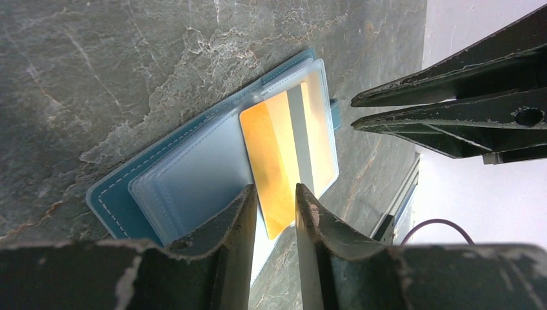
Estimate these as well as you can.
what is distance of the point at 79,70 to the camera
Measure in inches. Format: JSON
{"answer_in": 3.5}
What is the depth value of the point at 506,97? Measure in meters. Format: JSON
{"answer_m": 0.129}
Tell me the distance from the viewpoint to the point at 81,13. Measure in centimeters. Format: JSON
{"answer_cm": 8.7}
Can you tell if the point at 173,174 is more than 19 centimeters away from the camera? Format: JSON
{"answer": false}
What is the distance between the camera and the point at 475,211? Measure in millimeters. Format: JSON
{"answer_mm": 575}
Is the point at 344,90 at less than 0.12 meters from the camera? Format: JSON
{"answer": false}
